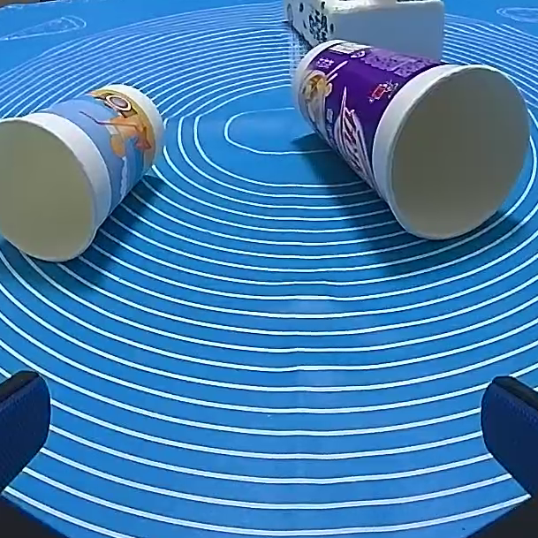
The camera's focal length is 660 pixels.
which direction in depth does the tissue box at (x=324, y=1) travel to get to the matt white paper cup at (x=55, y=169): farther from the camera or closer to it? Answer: closer
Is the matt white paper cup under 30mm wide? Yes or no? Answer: no
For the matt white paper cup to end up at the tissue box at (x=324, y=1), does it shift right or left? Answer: right
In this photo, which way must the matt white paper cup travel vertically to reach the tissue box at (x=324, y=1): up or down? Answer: up
